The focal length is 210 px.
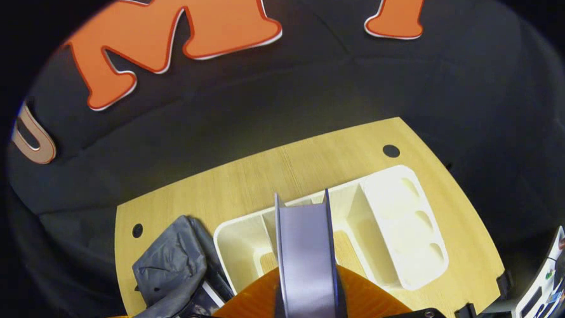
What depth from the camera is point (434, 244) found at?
0.233 m

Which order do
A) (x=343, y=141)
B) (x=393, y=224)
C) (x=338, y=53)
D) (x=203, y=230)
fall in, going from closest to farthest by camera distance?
(x=393, y=224)
(x=338, y=53)
(x=203, y=230)
(x=343, y=141)

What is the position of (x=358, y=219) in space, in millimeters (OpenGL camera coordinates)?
(153, -136, -369)

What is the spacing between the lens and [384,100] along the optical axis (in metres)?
0.546

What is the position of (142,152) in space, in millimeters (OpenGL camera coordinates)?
(-368, 36, -443)

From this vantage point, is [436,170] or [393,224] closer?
[393,224]

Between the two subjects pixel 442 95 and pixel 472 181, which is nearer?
pixel 442 95

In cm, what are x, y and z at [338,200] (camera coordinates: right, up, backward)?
(9.9, -8.3, -34.1)

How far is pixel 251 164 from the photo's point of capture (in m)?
0.614

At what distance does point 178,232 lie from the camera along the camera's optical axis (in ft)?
1.458

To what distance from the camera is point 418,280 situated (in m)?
0.212

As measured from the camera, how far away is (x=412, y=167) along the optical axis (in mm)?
524

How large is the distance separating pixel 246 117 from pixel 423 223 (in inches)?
17.57

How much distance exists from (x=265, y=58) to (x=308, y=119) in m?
0.255

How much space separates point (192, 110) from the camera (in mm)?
398

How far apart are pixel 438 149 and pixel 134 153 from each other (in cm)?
113.8

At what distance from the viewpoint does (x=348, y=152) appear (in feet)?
1.956

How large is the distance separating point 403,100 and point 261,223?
1.968ft

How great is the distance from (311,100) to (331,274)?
45.7 centimetres

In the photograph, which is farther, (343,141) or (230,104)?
(343,141)

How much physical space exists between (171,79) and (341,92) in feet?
1.270

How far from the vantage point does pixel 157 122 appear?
15.20 inches

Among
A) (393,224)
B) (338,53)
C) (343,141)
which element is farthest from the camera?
(343,141)
